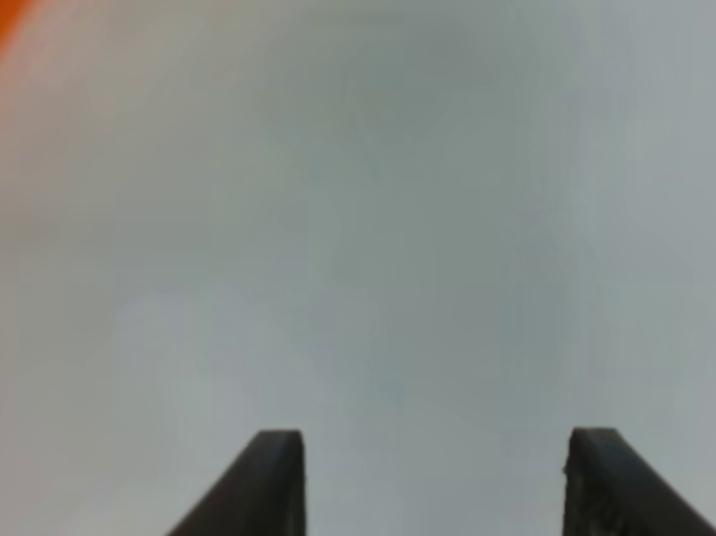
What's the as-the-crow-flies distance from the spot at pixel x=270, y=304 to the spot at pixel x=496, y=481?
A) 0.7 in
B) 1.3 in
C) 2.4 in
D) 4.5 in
D
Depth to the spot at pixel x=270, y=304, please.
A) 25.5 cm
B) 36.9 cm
B
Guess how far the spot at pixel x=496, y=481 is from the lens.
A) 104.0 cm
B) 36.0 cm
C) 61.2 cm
B
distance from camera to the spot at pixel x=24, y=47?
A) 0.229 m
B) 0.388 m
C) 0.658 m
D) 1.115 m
B
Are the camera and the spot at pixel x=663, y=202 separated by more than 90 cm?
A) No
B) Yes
A
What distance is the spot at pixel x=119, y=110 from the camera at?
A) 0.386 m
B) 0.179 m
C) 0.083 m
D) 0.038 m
A
